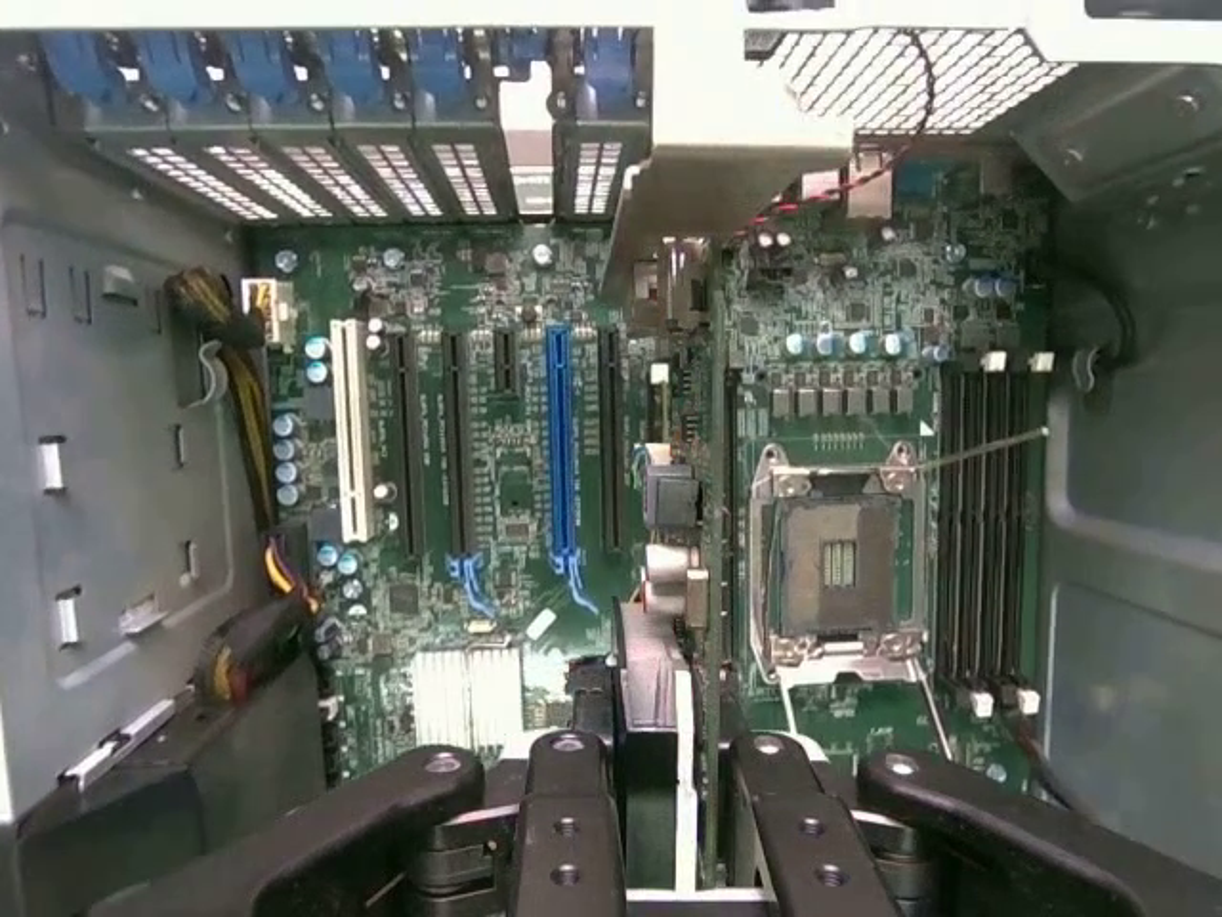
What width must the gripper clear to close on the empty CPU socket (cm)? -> 5.1 cm.
